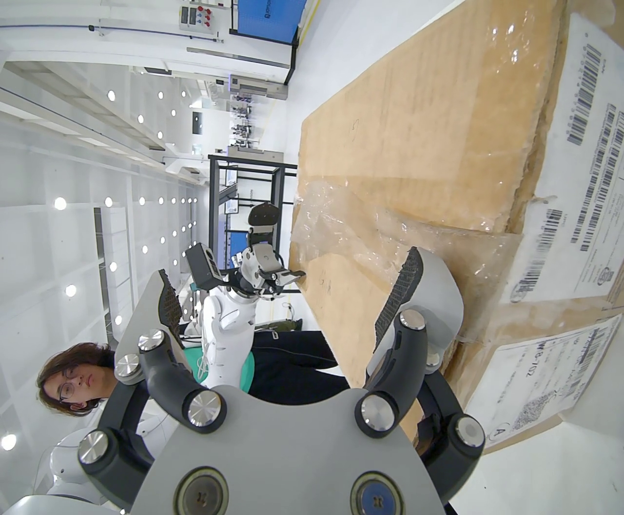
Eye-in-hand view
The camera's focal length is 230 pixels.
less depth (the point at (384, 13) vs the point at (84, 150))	The point at (384, 13)
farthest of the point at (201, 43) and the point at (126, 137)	The point at (126, 137)
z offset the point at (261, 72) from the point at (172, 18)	83 cm
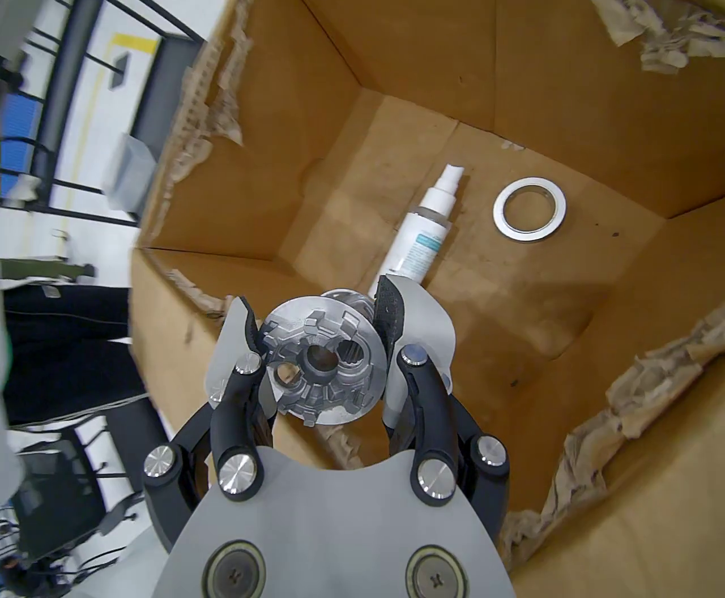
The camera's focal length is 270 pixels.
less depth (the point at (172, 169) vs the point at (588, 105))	The point at (588, 105)
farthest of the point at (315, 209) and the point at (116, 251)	The point at (116, 251)
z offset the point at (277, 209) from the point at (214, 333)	13 cm
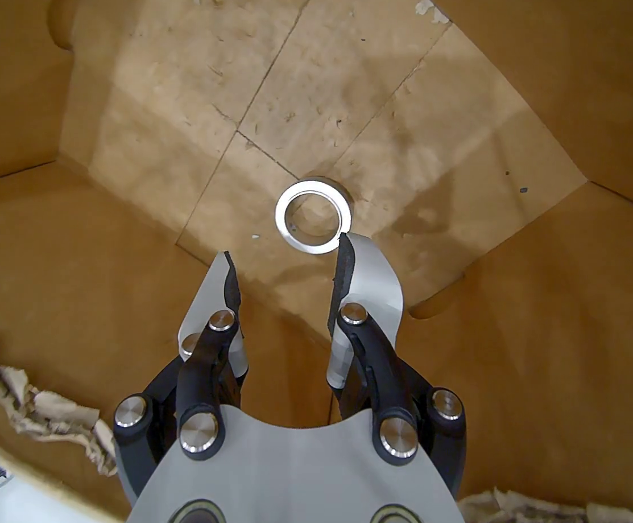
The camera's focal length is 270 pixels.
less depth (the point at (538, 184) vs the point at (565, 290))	The point at (565, 290)
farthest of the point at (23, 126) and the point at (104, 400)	The point at (23, 126)
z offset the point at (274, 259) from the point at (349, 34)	8 cm
